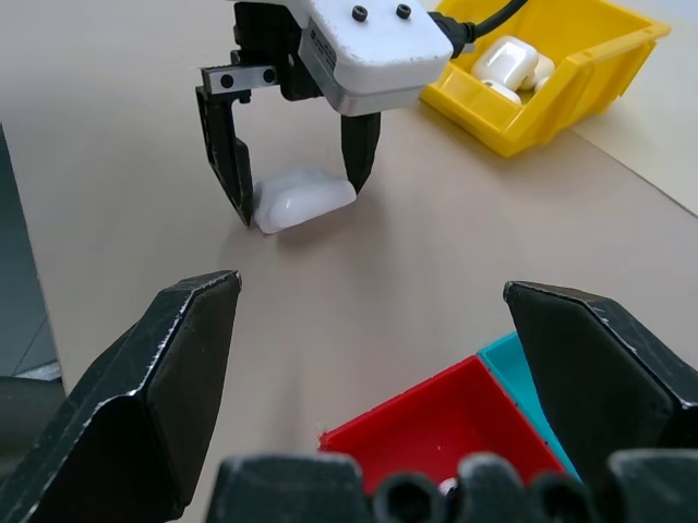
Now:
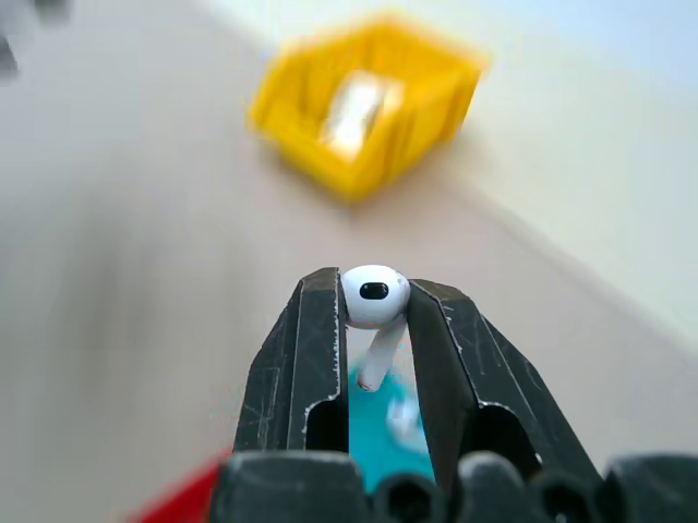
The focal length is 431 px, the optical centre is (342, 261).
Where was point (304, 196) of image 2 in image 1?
[457, 152]
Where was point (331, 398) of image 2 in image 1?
on the gripper
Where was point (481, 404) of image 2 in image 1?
on the gripper
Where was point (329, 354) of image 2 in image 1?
on the gripper
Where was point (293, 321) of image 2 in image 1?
on the gripper
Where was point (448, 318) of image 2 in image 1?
on the gripper
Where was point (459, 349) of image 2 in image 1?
on the gripper
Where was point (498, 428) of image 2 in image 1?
on the gripper
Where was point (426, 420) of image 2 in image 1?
on the gripper
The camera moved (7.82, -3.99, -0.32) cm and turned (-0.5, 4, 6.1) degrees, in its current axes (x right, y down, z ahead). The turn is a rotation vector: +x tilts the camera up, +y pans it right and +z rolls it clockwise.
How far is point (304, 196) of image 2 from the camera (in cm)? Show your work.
Same point in image 1: (457, 152)
Lens distortion: small
Corrected for the turn = (457, 152) rotated by (0.5, -4, -6.1) degrees = (413, 140)
Shift in x = 413 - 304 = 109 px
Pixels from centre = 413 - 342 = 71 px
Depth = (focal length * move right - pixels from centre * move ahead) / shift = (431 * 7.82 - 71 * (-0.32)) / 109 = (3370.42 - (-22.72)) / 109 = 3393.14 / 109 = 31.1 cm
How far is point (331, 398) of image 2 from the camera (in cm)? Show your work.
Same point in image 1: it moves with the camera, so can't triangulate
Depth: about 5.8 cm
